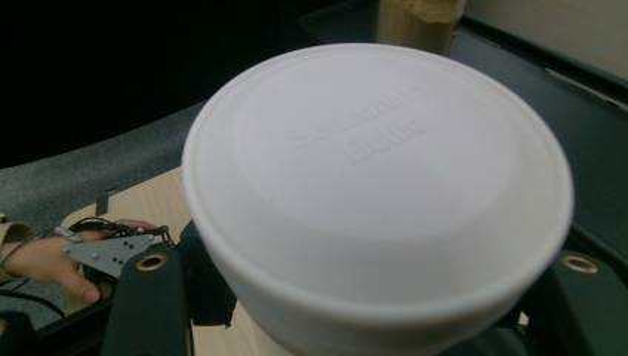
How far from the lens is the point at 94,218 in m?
0.504

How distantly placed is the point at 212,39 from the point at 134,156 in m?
0.793

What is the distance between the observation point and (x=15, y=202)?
1.406 metres

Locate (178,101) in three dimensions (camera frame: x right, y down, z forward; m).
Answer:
(-0.491, -0.277, 1.169)

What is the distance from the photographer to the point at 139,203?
584 millimetres

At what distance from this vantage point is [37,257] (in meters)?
0.421

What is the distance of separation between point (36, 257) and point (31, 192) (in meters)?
1.369

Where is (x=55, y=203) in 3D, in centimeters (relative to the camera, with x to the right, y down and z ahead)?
(-112.6, 11.5, 139.4)

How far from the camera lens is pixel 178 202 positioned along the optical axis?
583 mm

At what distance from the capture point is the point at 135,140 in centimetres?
163.6

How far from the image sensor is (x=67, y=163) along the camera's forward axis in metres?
1.551

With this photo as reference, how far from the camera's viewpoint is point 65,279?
41.2 centimetres

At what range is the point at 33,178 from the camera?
149.7 centimetres

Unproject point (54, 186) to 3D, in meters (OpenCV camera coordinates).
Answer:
(-1.186, 0.039, 1.460)
